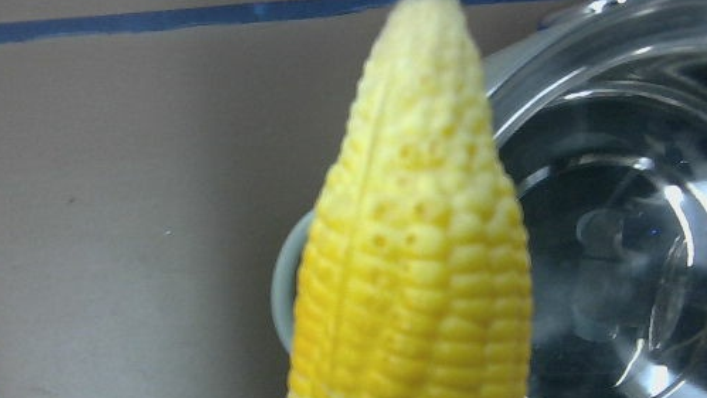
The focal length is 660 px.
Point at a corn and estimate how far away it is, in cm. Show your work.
Pixel: (411, 353)
Opposite edges: (298, 282), (530, 300)
Size in pixels = sqrt((530 - 298)^2 + (300 - 282)^2) = 233 px
Real size ≈ 4.1 cm
Depth = focal length * real size / size in pixels = 660 * 4.1 / 233 = 11.6 cm
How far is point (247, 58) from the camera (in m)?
0.340
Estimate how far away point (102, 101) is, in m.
0.337
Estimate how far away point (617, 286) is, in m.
0.346
